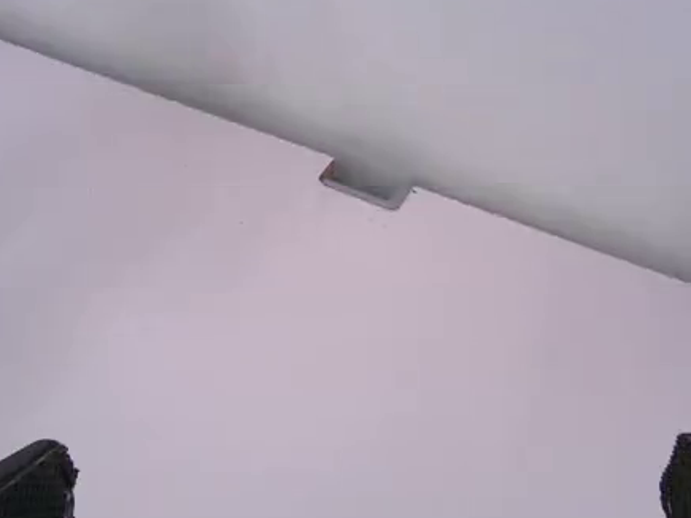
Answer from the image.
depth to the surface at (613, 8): 32.3 cm
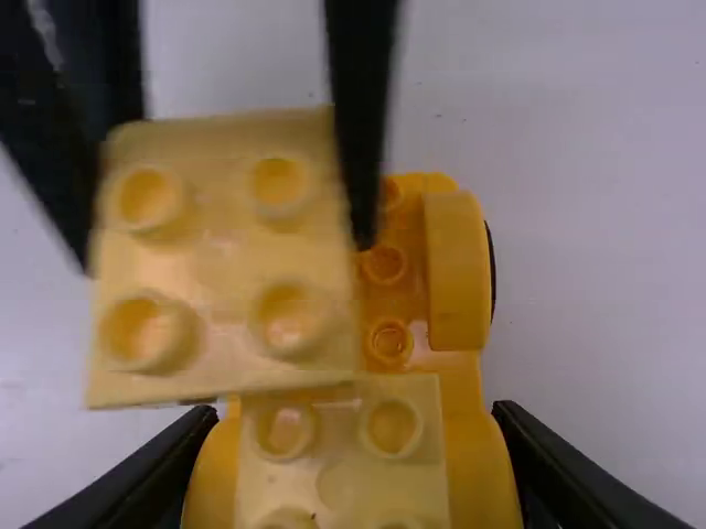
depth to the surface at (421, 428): 6.0 cm
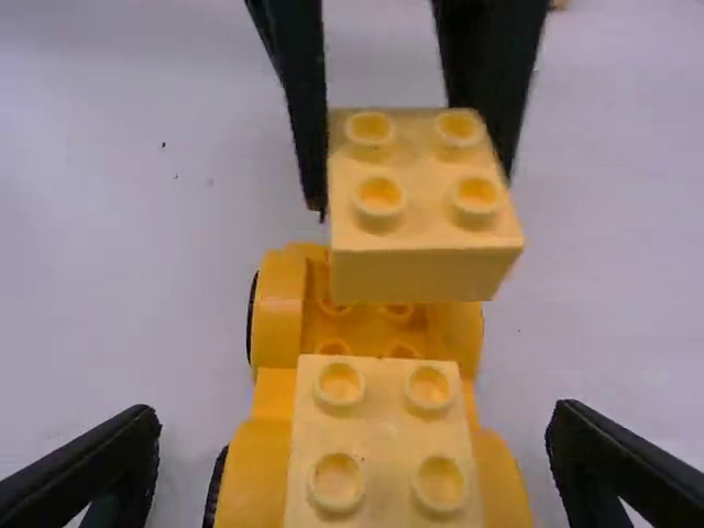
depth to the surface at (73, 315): 12.9 cm
